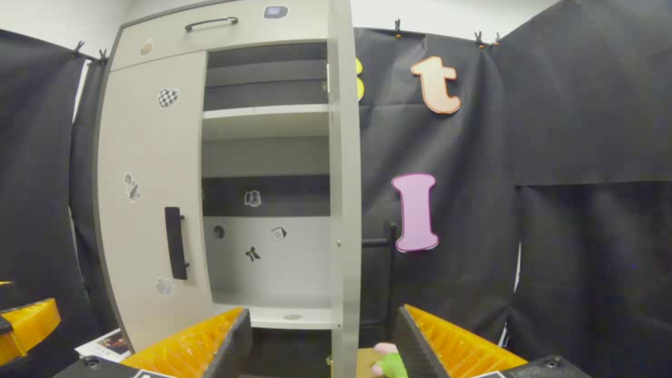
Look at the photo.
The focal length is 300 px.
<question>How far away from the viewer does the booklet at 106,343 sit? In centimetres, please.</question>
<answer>54.8</answer>
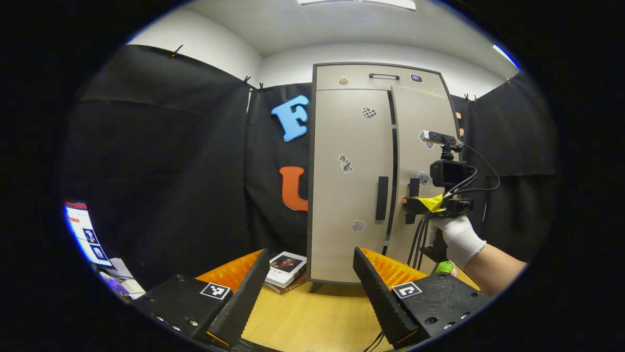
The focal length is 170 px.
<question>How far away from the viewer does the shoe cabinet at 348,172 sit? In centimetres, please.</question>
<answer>51.4</answer>
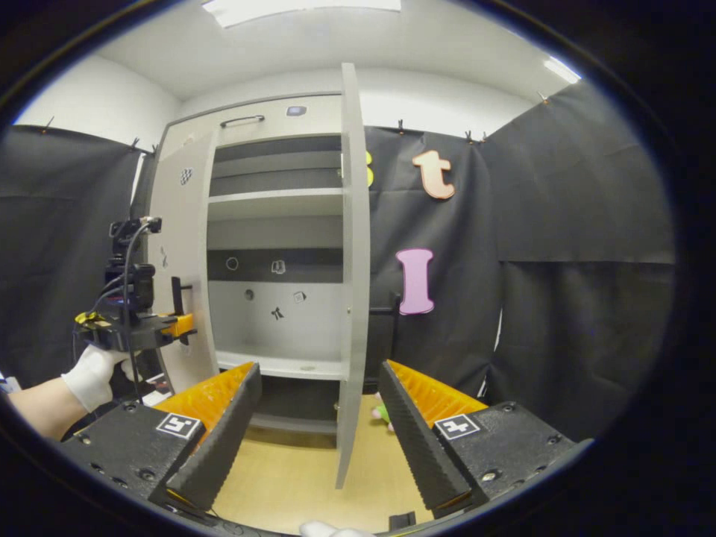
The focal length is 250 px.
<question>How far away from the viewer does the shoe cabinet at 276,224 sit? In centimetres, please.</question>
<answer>78.2</answer>
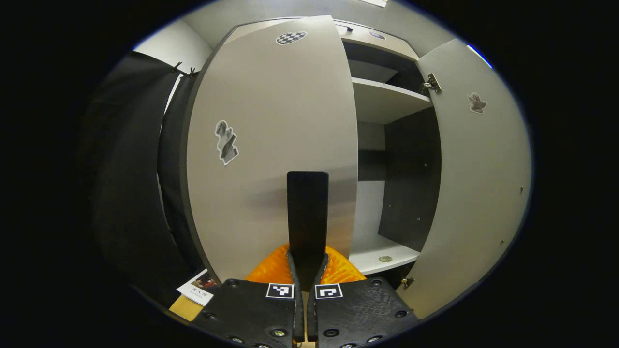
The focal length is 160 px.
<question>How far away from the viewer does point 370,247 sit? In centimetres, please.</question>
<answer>40.1</answer>
